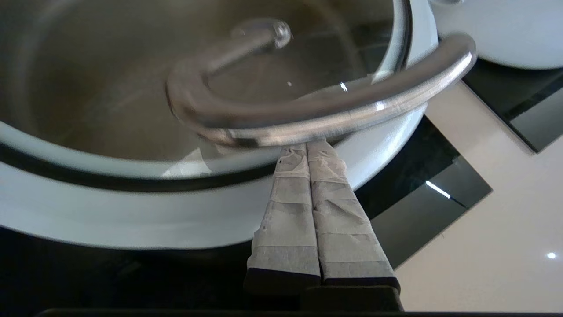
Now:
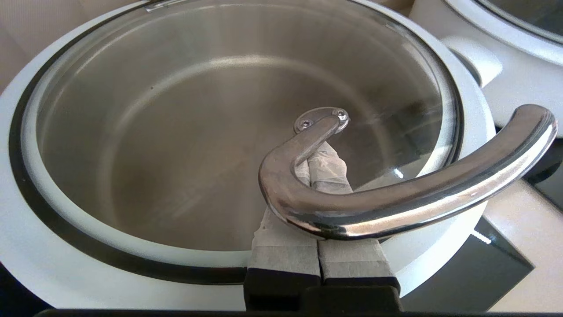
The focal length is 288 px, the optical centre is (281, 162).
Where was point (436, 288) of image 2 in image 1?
[397, 211]
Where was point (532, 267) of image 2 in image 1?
[490, 189]
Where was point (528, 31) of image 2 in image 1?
out of view
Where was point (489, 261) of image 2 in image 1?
[451, 187]
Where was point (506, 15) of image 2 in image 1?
out of view
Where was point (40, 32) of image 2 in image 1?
out of view
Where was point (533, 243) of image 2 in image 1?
[493, 171]
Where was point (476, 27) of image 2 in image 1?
out of view
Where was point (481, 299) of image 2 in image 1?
[440, 221]
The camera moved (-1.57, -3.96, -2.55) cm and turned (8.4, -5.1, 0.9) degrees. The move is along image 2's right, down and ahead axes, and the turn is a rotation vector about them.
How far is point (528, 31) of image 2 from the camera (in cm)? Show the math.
Match in image 1: out of view, so can't triangulate
Estimated depth ≈ 29.7 cm
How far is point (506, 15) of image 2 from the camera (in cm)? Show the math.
Match in image 1: out of view, so can't triangulate
Estimated depth ≈ 30.4 cm
